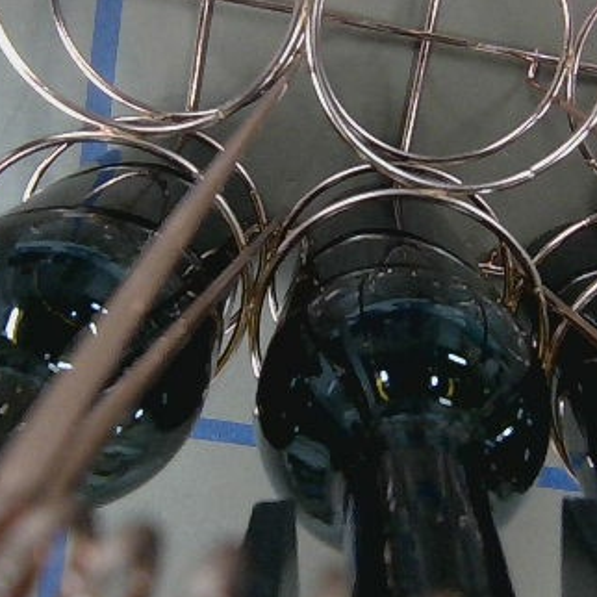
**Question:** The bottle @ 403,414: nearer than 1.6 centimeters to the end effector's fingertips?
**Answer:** no

